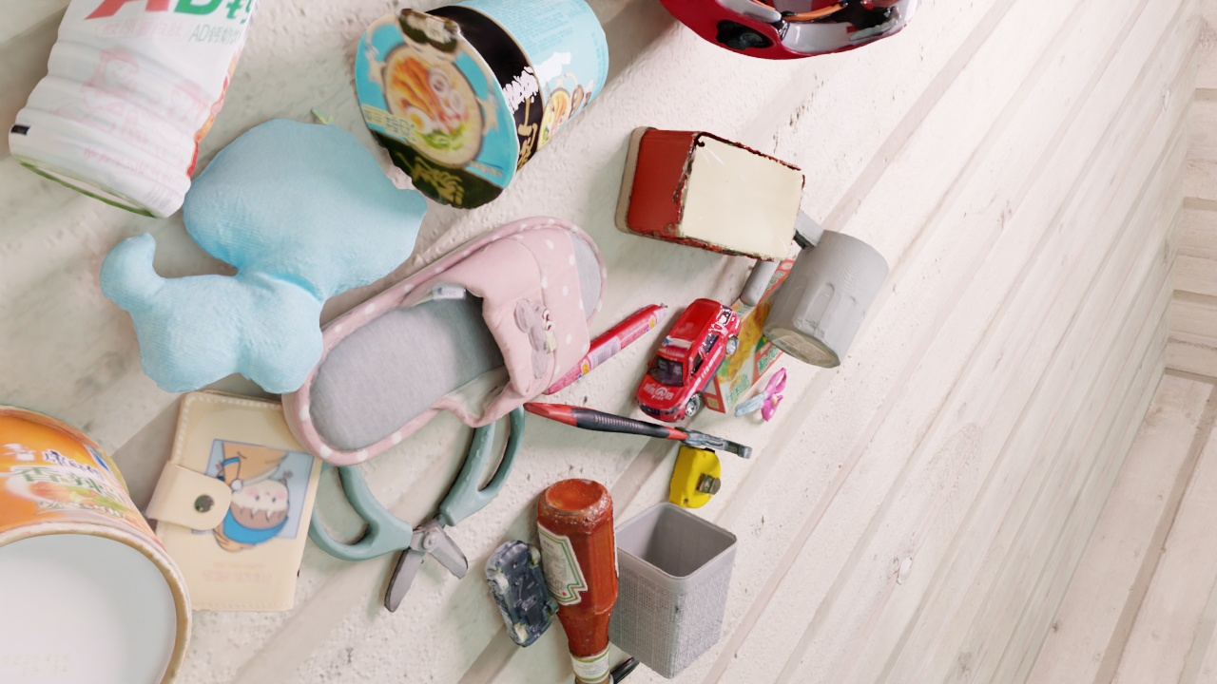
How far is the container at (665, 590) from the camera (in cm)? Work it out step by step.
Edges: (672, 503), (672, 678)
Physical size ≈ 15.5 cm
Size in pixels = 678 - 503 = 175 px
Focal length ≈ 870 px
Distance from the camera = focal length · physical size / size in pixels = 870 · 15.5 / 175 = 77.1 cm
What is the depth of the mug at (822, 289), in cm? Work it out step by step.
Edges: (844, 233), (782, 351)
Physical size ≈ 12.2 cm
Size in pixels = √((844 - 782)² + (351 - 233)²) = 133 px
Distance from the camera = focal length · physical size / size in pixels = 870 · 12.2 / 133 = 79.8 cm
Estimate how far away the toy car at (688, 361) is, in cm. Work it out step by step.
Edges: (725, 305), (654, 418)
Physical size ≈ 11.4 cm
Size in pixels = √((725 - 654)² + (418 - 305)²) = 133 px
Distance from the camera = focal length · physical size / size in pixels = 870 · 11.4 / 133 = 74.6 cm
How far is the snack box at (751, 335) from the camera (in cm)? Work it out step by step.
Edges: (777, 266), (733, 409)
Physical size ≈ 14.3 cm
Size in pixels = √((777 - 733)² + (409 - 266)²) = 150 px
Distance from the camera = focal length · physical size / size in pixels = 870 · 14.3 / 150 = 82.9 cm
